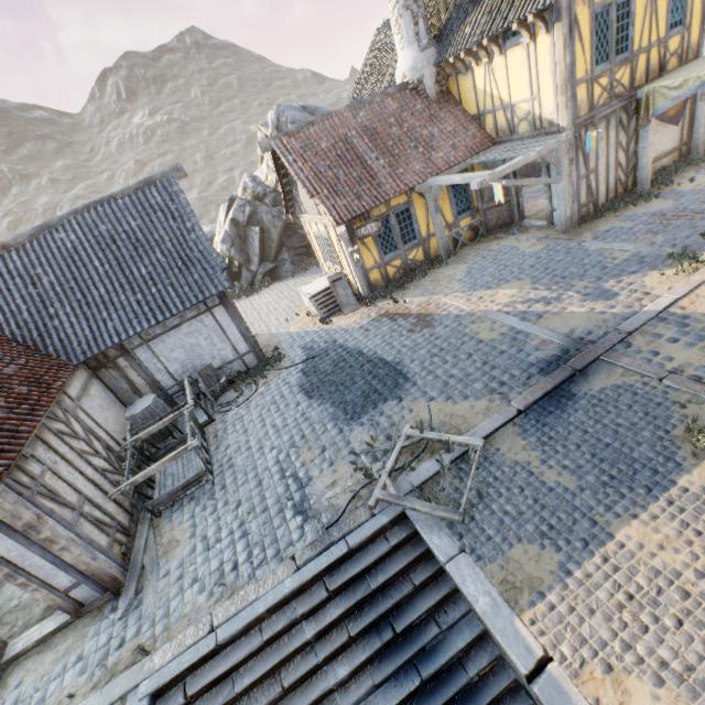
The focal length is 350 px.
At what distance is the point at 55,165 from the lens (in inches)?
2758

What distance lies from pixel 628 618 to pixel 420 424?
359cm

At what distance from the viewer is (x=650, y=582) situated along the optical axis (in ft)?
13.0

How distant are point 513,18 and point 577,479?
11.4m

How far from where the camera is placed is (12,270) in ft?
30.2

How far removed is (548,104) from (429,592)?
12.6m

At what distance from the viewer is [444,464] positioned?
239 inches

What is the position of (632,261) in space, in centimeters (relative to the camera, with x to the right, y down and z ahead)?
(709, -230, 891)

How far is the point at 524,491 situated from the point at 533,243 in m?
9.24

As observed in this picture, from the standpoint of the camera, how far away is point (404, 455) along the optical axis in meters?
6.60

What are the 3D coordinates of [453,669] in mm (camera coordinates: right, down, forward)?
(1406, 4418, 4918)

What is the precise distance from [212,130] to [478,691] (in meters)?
91.4

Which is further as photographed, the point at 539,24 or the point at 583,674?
the point at 539,24

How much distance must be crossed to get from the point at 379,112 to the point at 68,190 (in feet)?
253

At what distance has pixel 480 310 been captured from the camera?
963 centimetres

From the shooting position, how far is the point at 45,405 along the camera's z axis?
6.93 metres

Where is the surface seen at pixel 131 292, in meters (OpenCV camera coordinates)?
(-5.82, -1.58, 9.29)

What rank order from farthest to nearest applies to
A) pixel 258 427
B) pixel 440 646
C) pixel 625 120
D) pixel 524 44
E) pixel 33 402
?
1. pixel 625 120
2. pixel 524 44
3. pixel 258 427
4. pixel 33 402
5. pixel 440 646

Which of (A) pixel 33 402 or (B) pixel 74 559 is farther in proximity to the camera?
(A) pixel 33 402

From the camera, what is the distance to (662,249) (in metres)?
8.85

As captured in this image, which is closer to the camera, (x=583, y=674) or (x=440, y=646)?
(x=583, y=674)

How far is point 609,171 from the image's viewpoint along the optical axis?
1128cm

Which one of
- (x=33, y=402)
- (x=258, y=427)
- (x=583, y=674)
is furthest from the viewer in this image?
(x=258, y=427)
